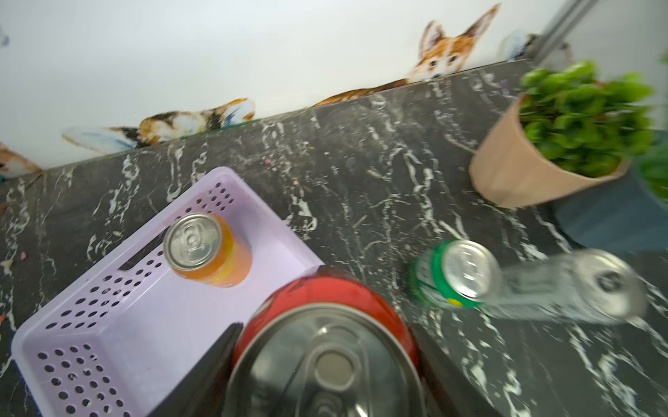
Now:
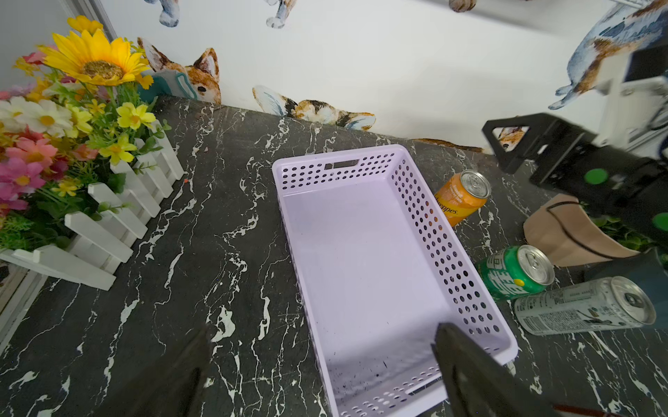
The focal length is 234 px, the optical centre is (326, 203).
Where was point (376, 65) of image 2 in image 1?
[195, 37]
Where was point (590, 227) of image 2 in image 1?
[540, 162]
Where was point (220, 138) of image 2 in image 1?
[42, 228]
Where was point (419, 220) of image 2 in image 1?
hidden
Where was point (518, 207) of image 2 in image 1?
[461, 145]
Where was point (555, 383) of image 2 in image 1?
[534, 368]
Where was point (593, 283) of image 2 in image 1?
[553, 267]
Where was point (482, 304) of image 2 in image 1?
hidden
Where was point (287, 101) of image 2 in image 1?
[123, 130]
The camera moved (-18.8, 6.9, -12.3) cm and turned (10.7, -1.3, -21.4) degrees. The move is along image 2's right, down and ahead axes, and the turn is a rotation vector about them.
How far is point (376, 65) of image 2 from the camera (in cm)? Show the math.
In image 1: (195, 37)
Lens distortion: small, but non-square pixels can throw off triangulation
Depth ≈ 47.0 cm
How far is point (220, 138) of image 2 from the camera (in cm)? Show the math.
In image 1: (42, 228)
Lens distortion: small
Without the rotation = (42, 228) rotated by (-10.7, 1.3, 21.4) degrees = (58, 168)
Parallax in x = 58 − 220 = -162 px
Pixels from centre = 58 − 326 = -268 px
Depth = (focal length × move right − pixels from centre × move ahead) ÷ parallax = (234 × (-18.8) − (-268) × (-12.3)) ÷ (-162) = (-4399.2 − 3296.4) ÷ (-162) = -7695.6 ÷ (-162) = 47.5 cm
